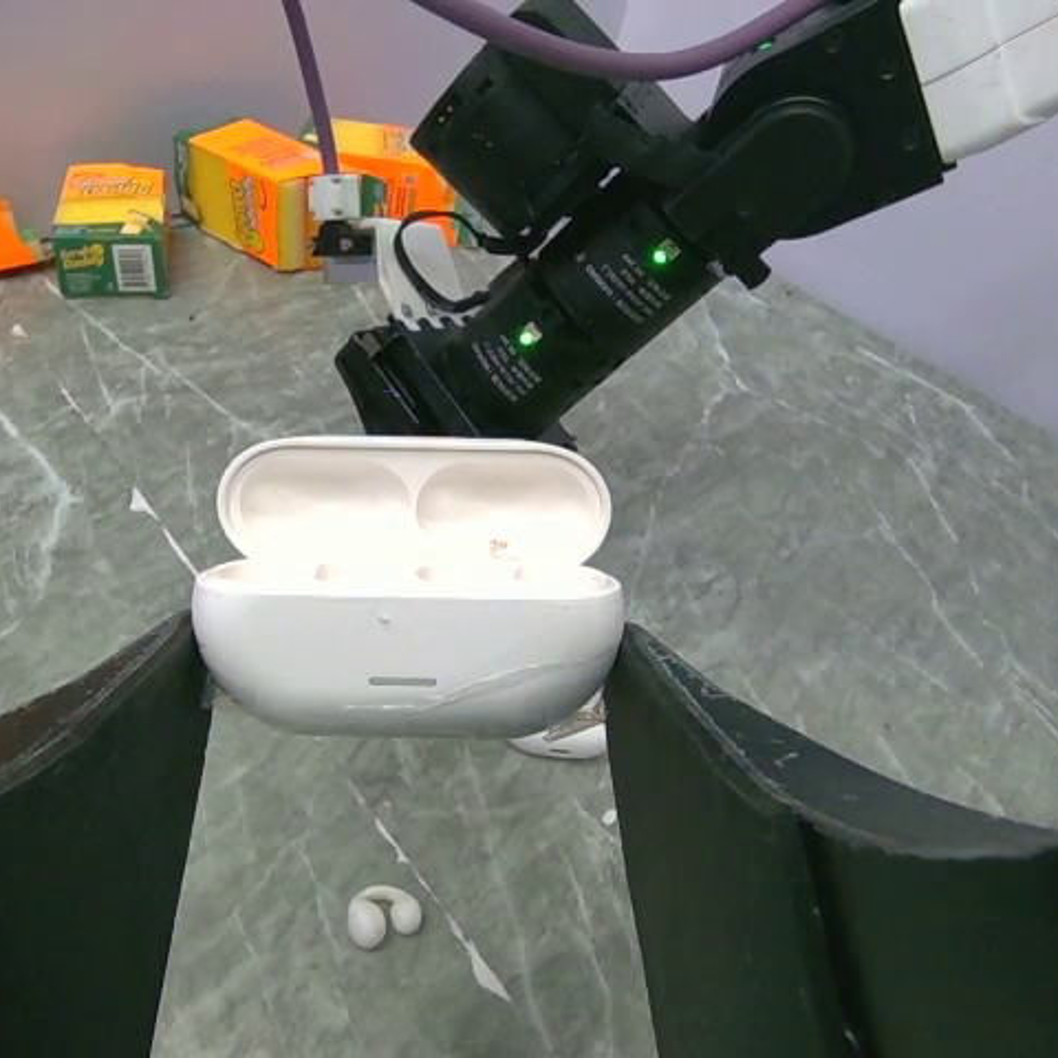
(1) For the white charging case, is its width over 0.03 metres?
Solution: Yes
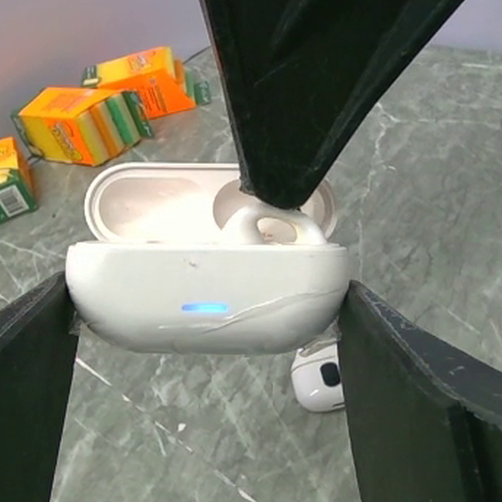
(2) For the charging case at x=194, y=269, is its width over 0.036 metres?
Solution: Yes
